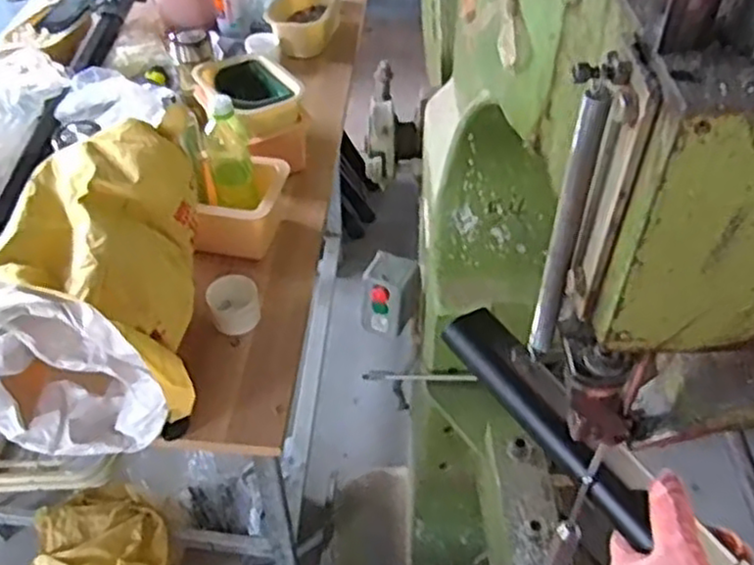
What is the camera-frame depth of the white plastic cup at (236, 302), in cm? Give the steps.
Opposite edges: (232, 273), (232, 337)
Real size across the view ≈ 8.4 cm
Size in the image = 337 - 273 = 64 px
Focal length ≈ 720 px
Depth = focal length * real size / size in the image = 720 * 8.4 / 64 = 94.5 cm
